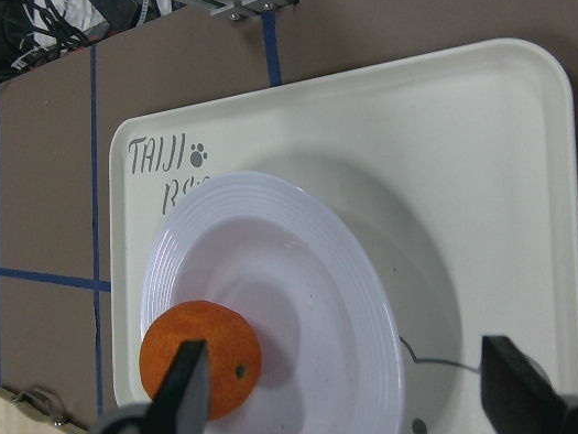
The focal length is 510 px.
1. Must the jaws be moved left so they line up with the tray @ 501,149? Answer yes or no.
no
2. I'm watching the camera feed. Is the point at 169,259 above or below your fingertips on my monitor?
above
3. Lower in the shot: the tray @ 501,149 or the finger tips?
the finger tips
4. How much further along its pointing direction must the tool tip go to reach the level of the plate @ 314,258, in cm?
approximately 15.7 centimeters
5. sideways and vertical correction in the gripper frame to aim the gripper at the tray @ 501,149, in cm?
right by 8.8 centimeters, up by 5.7 centimeters
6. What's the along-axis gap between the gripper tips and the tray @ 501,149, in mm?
approximately 106 millimeters
